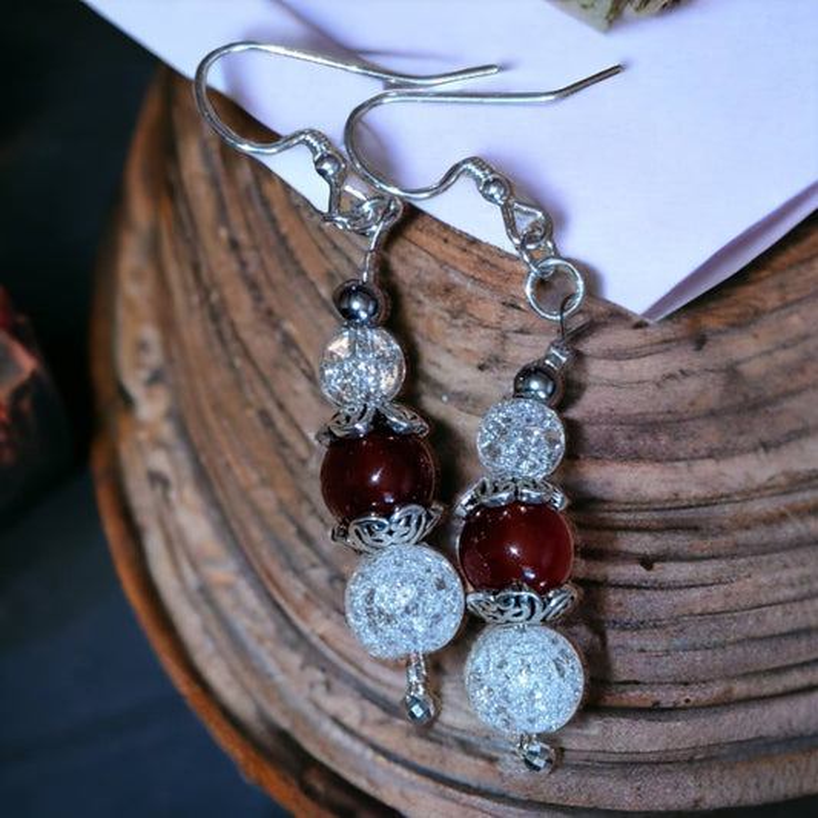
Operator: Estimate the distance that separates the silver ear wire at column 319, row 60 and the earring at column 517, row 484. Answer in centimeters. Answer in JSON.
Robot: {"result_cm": 4.5}
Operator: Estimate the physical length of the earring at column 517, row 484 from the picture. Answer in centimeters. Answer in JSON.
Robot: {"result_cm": 5.5}
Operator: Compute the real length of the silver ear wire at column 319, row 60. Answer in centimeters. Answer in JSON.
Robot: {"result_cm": 2.8}
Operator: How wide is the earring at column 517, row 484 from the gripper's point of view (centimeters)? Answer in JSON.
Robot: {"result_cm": 0.8}
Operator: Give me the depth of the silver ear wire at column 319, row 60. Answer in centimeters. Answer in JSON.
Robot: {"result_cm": 16.0}
